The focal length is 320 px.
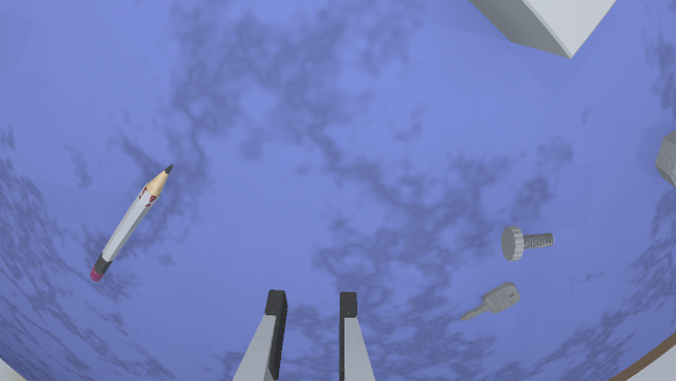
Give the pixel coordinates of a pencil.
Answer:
(129, 223)

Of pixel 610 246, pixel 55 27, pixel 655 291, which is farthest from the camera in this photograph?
pixel 655 291

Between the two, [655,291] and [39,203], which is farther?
[655,291]

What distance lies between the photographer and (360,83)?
128 mm

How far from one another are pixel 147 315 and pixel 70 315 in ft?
0.490

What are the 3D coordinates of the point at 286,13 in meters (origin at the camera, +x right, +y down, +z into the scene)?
(-0.021, -0.071, 0.114)

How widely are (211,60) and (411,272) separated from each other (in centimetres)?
15.5

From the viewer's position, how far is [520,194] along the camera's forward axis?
150mm

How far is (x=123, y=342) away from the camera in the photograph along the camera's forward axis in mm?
268

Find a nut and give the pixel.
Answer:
(674,155)

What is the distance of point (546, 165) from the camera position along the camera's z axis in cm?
14.1

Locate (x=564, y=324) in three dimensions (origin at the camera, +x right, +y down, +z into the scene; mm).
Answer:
(196, 115, 212)

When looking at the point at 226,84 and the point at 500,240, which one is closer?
the point at 226,84

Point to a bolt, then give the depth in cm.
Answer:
[517, 243], 14.6 cm

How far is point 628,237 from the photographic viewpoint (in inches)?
6.38

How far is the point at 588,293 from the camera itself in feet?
0.629

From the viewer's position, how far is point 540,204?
0.153 metres

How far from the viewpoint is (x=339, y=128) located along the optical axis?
139mm

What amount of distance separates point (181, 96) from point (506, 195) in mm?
168

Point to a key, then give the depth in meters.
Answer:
(496, 300), 0.189 meters

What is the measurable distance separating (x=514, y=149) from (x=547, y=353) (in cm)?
23.6
